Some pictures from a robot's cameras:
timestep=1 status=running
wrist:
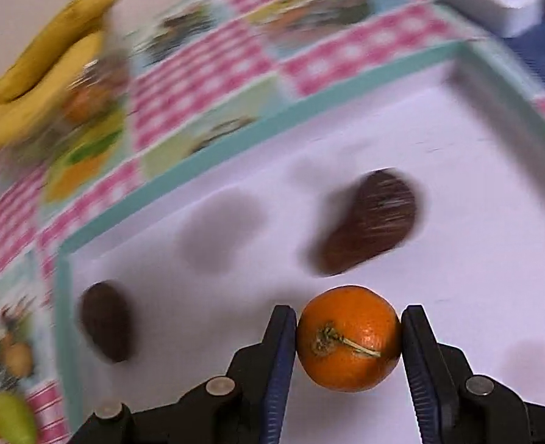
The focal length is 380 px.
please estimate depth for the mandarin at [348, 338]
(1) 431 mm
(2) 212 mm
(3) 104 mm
3
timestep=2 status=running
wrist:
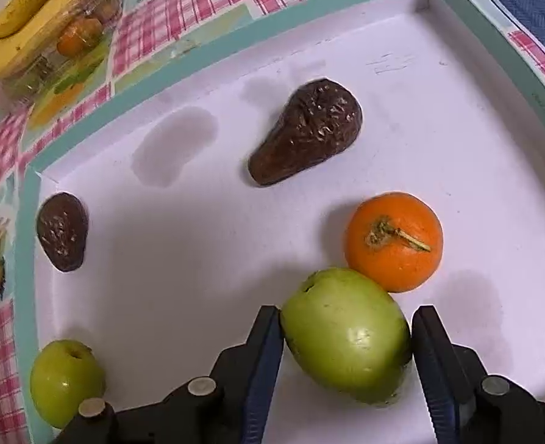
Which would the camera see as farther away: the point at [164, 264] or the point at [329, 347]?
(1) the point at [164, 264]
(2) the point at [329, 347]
1
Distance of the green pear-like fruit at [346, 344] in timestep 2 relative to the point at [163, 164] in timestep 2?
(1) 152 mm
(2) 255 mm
1
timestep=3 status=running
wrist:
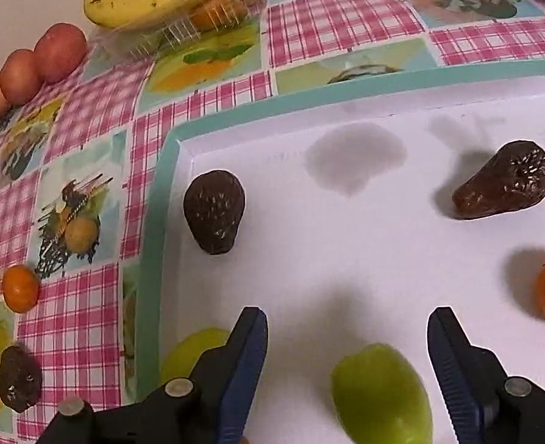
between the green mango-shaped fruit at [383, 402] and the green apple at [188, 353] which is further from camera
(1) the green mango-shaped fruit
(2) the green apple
2
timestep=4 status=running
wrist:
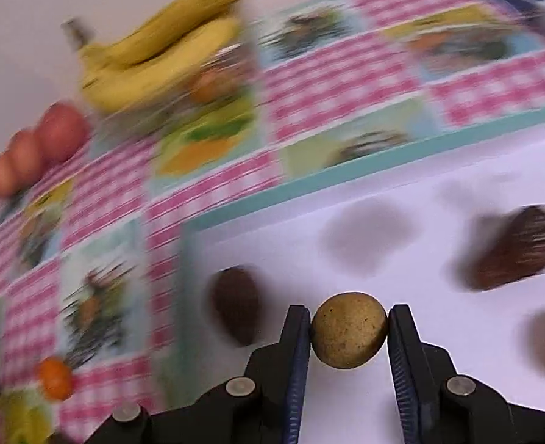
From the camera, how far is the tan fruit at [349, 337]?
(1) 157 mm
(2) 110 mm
2
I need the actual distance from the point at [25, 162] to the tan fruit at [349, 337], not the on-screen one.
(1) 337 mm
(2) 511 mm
2
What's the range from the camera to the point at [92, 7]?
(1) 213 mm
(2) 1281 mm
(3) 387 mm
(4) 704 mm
3
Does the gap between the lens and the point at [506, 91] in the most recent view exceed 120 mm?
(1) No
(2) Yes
2
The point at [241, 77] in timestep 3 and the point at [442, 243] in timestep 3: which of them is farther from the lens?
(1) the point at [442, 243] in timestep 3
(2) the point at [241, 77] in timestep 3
2
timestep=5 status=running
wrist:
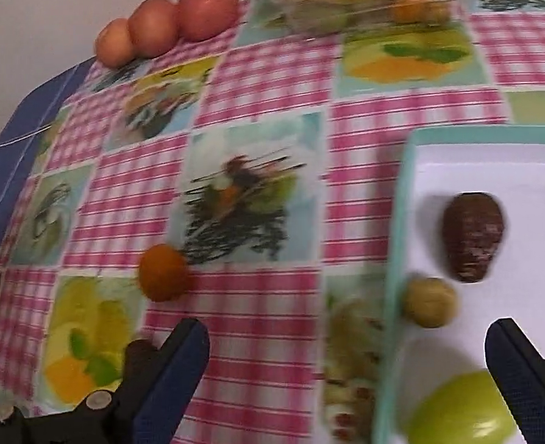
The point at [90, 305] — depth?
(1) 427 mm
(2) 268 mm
2
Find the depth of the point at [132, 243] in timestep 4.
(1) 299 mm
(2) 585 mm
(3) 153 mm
1
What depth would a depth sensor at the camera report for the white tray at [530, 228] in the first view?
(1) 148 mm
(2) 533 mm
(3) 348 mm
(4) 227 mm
1
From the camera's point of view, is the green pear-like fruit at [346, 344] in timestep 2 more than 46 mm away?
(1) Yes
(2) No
1
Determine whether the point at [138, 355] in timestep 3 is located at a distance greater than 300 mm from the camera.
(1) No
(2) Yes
1
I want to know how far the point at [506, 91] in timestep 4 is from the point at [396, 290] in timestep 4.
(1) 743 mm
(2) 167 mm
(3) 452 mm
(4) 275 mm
2
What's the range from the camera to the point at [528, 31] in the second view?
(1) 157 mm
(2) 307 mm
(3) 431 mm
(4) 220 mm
1
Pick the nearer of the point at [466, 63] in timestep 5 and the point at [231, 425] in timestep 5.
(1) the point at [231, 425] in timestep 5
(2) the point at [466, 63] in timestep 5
1
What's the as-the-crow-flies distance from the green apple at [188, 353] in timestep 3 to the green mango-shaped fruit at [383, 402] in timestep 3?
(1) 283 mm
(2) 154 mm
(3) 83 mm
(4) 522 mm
3
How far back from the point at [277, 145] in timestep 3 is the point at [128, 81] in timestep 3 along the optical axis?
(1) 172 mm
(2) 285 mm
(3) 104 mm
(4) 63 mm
3
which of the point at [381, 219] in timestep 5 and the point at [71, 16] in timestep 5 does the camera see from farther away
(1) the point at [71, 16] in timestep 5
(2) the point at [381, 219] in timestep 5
1
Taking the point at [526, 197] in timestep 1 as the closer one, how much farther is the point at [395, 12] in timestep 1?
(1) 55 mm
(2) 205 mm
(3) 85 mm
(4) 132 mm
3
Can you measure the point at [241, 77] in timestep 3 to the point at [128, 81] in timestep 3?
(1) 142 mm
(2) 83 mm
1
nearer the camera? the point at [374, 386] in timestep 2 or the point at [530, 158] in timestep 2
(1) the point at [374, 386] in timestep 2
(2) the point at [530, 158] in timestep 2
1
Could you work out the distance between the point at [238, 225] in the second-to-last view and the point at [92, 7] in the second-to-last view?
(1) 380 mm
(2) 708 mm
1
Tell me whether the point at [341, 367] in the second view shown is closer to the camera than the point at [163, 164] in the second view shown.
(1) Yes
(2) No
1
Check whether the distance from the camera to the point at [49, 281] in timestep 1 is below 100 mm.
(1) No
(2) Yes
1
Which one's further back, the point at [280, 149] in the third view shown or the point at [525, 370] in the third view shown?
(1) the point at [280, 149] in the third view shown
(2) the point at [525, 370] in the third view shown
1
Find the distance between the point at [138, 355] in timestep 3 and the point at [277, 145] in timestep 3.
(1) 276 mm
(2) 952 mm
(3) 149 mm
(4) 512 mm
3
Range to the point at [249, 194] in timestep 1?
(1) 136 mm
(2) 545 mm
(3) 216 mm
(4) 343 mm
3
